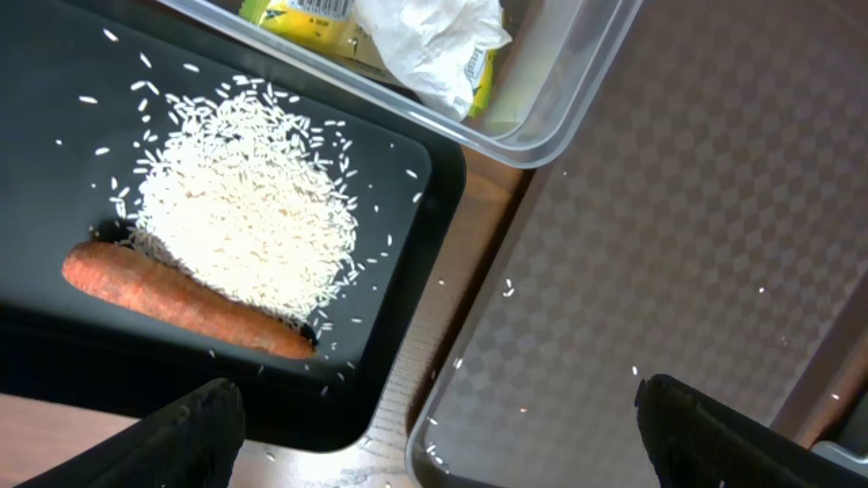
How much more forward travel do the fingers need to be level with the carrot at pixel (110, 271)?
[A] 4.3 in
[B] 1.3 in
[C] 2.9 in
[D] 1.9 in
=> [A] 4.3 in
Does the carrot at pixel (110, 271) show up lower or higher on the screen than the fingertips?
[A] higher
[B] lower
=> [A] higher
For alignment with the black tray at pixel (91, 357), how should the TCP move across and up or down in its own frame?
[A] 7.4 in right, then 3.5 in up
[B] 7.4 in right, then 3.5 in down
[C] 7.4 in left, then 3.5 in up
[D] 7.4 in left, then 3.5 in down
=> [D] 7.4 in left, then 3.5 in down
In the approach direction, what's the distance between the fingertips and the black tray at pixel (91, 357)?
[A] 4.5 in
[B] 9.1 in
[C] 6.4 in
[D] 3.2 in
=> [A] 4.5 in
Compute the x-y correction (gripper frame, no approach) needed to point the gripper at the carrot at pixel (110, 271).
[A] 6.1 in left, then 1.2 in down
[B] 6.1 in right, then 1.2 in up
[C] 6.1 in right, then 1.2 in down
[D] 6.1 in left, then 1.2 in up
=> [A] 6.1 in left, then 1.2 in down
